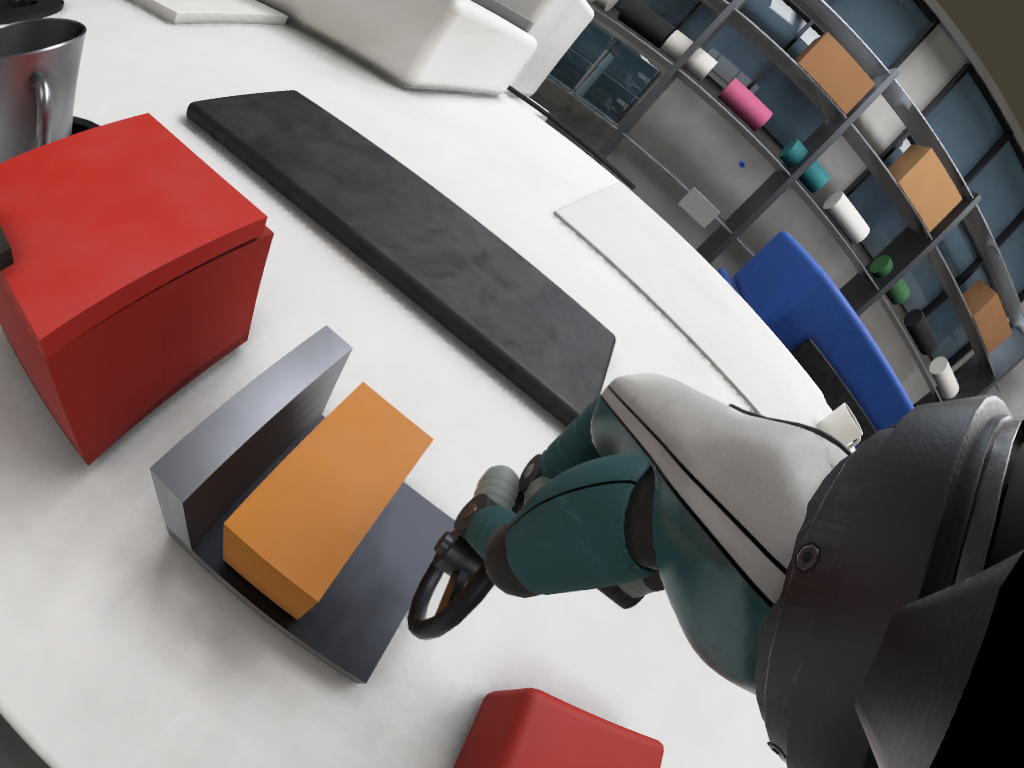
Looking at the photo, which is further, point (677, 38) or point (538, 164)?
point (677, 38)

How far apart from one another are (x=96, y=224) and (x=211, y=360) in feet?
0.374

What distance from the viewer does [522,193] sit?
0.702 meters

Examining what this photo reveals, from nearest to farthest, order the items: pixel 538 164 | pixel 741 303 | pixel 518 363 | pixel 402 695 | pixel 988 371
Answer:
1. pixel 402 695
2. pixel 518 363
3. pixel 538 164
4. pixel 741 303
5. pixel 988 371

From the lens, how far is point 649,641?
11.75 inches

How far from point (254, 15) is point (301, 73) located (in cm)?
31.1

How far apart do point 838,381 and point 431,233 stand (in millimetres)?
1906

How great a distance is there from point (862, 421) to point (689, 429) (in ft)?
7.293

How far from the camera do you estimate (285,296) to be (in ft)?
0.980

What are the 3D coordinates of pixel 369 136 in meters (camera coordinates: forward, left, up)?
(0.531, 0.197, 0.343)

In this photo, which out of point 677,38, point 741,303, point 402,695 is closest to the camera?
point 402,695

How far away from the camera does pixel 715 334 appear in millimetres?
838

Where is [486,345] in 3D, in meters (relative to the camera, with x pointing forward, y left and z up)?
(0.372, 0.021, 0.032)

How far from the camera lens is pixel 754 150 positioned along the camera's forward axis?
3166 mm

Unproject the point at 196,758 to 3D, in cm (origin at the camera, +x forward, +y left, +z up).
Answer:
(11.1, 13.9, -16.5)

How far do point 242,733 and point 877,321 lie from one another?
5.163 meters

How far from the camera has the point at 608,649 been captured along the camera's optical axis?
0.902 ft

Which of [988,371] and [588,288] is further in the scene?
[988,371]

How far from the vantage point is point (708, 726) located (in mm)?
270

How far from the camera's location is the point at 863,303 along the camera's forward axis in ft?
9.129

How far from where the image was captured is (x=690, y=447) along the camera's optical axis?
3.05 inches

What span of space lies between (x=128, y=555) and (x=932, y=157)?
13.665ft

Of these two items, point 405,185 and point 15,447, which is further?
point 405,185
